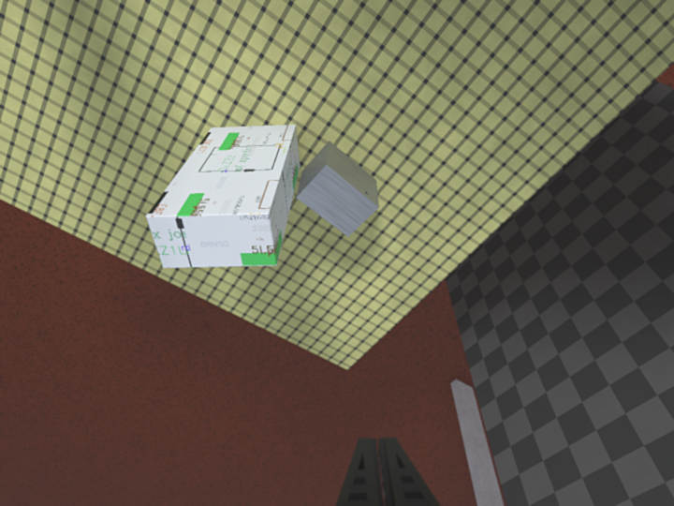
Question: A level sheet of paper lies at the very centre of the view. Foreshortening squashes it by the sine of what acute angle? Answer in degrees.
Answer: 55

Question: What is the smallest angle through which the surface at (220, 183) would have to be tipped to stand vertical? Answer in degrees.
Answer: 0

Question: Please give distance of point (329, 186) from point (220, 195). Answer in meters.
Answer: 0.130

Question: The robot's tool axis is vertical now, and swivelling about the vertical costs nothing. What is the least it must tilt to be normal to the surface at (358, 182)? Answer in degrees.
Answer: 90

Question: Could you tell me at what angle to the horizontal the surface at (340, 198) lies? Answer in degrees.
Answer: 0

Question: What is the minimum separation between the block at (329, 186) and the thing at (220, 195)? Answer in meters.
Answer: 0.005

